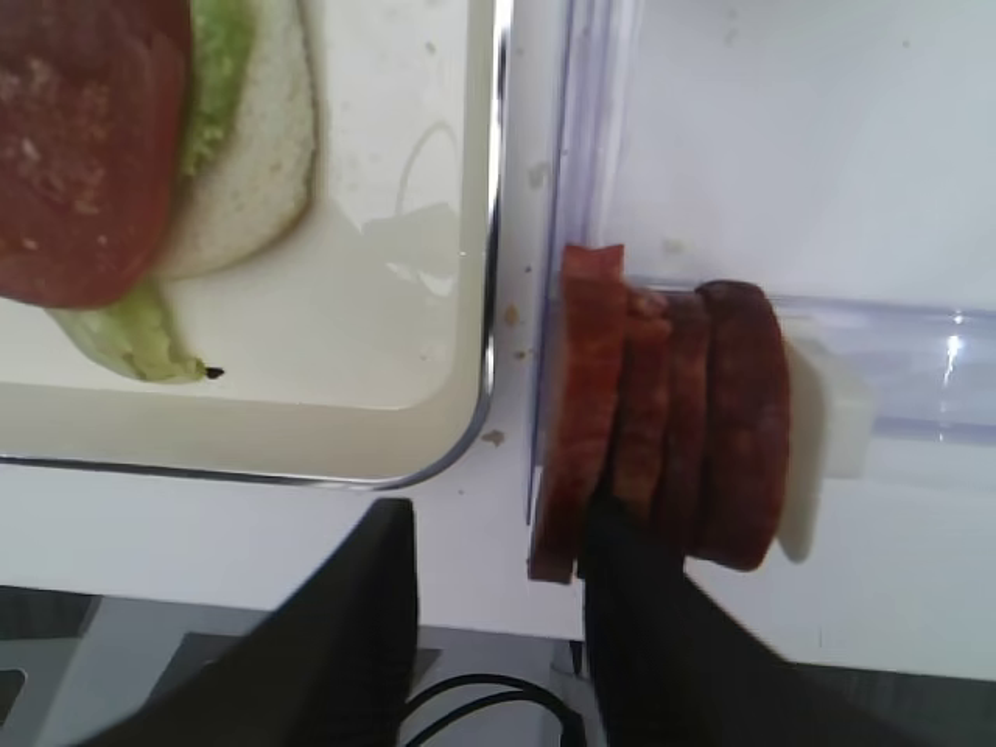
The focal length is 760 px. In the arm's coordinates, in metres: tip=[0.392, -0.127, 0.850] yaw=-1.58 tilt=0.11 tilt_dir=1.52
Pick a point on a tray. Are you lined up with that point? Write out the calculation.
Tray: at (403, 185)
Where the gripper would land: (535, 361)
Error right in the picture ≈ -0.033 m
Error up in the picture ≈ 0.045 m
Picture right, in the arm's axes = (cos(yaw), sin(yaw)) = (cos(-1.58), sin(-1.58)) = (-0.009, -1.000)
Picture up, in the arm's axes = (-sin(yaw), cos(yaw)) = (1.000, -0.009)
Move = error right × picture right + error up × picture up = -0.033 × (-0.009, -1.000) + 0.045 × (1.000, -0.009) = (0.045, 0.033) m
Goal = tip + move = (0.392, -0.127) + (0.045, 0.033) = (0.437, -0.094) m
Distance to move = √(0.045² + 0.033²) = 0.056 m
Lined up (within 0.02 m)? 0.056 ≥ 0.02, so no
